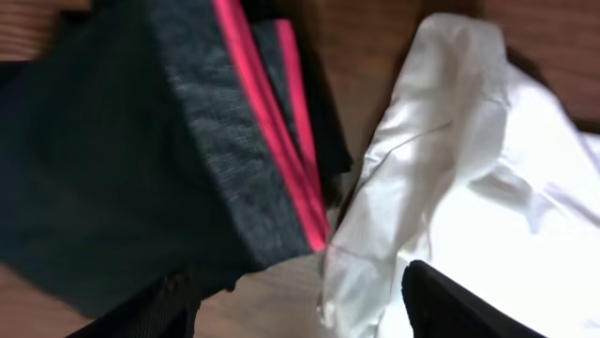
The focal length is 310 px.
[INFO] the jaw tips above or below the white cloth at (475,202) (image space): Below
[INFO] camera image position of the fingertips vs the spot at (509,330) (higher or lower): Higher
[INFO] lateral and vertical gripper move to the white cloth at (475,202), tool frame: Right: 10.0 centimeters; down: 2.1 centimeters
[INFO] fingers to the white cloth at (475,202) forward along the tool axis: 7.6 centimeters
